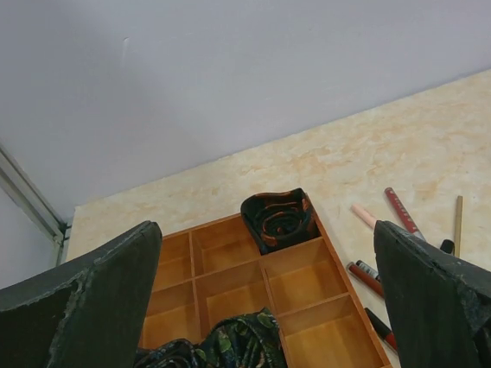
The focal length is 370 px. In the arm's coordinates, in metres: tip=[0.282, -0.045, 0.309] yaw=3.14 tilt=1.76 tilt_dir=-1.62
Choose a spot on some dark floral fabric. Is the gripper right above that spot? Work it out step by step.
Dark floral fabric: pixel (226, 356)
Where the gripper would land: below the picture
Offset right in the picture ≈ -0.085 m
Offset up in the picture ≈ 0.066 m
Picture right, in the arm's axes = (cos(yaw), sin(yaw)) = (cos(3.14), sin(3.14)) = (-1.000, 0.002)
Picture up, in the arm's axes = (-sin(yaw), cos(yaw)) = (-0.002, -1.000)
Move = offset right × picture right + offset up × picture up = -0.085 × (-1.000, 0.002) + 0.066 × (-0.002, -1.000) = (0.085, -0.066) m
Goal = tip + move = (0.282, -0.045) + (0.085, -0.066) = (0.367, -0.111) m
Length of the move = √(0.085² + (-0.066)²) = 0.108 m
Lined up (within 0.02 m)? 0.108 ≥ 0.02, so no
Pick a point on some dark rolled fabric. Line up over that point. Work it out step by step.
Dark rolled fabric: pixel (279, 218)
Where the gripper would land: below the picture
Offset right in the picture ≈ -0.034 m
Offset up in the picture ≈ 0.263 m
Picture right, in the arm's axes = (cos(yaw), sin(yaw)) = (cos(3.14), sin(3.14)) = (-1.000, 0.002)
Picture up, in the arm's axes = (-sin(yaw), cos(yaw)) = (-0.002, -1.000)
Move = offset right × picture right + offset up × picture up = -0.034 × (-1.000, 0.002) + 0.263 × (-0.002, -1.000) = (0.033, -0.263) m
Goal = tip + move = (0.282, -0.045) + (0.033, -0.263) = (0.315, -0.308) m
Length of the move = √(0.033² + (-0.263)²) = 0.265 m
Lined up before moving (within 0.02 m)? 0.265 ≥ 0.02, so no
